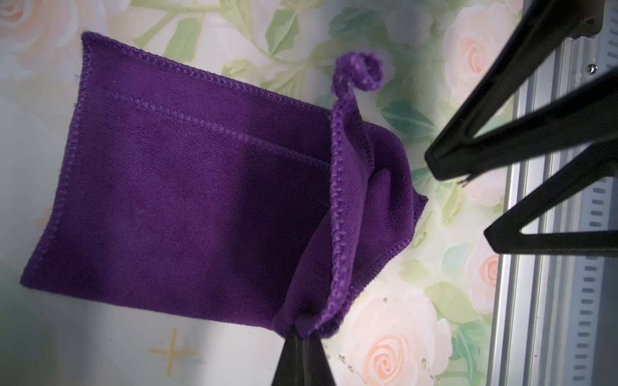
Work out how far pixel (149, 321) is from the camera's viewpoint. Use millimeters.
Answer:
151 mm
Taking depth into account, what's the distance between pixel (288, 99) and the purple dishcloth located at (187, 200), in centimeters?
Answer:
9.9 cm
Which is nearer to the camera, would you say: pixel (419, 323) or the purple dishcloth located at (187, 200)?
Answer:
The purple dishcloth located at (187, 200)
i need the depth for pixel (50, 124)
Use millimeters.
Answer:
135 mm
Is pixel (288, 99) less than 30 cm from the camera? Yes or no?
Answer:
Yes
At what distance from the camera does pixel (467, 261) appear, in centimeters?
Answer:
20.0 cm
